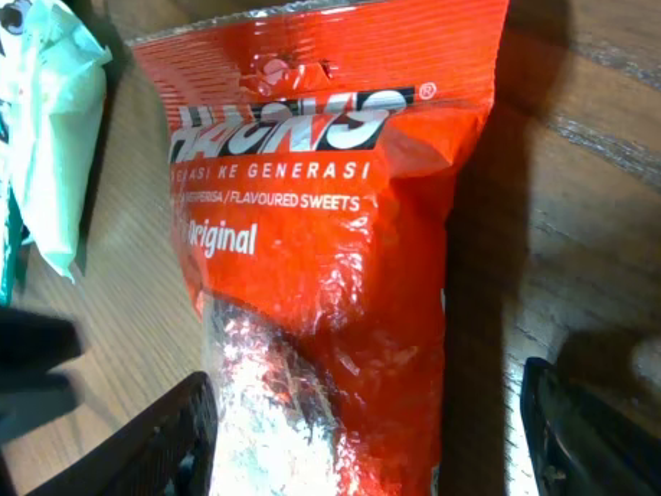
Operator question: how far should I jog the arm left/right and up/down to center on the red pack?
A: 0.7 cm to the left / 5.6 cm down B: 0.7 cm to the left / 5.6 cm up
B
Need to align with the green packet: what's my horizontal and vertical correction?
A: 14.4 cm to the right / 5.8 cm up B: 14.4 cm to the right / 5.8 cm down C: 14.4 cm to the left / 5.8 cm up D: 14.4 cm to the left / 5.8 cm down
C
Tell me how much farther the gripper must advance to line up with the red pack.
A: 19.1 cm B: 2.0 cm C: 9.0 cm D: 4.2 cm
D
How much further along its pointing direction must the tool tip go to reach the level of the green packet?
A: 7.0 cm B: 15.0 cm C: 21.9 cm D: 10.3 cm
B
